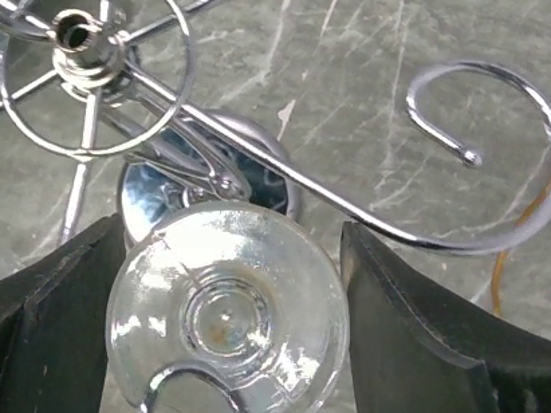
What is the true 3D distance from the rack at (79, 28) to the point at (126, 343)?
around 3.1 inches
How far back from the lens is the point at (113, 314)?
around 5.1 inches
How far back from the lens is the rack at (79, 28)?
around 5.6 inches
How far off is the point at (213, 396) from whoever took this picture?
around 5.0 inches
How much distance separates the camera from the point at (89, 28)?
around 5.6 inches
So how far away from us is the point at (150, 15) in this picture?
around 19.6 inches
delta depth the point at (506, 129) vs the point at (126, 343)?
around 14.3 inches
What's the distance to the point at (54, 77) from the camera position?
around 6.4 inches
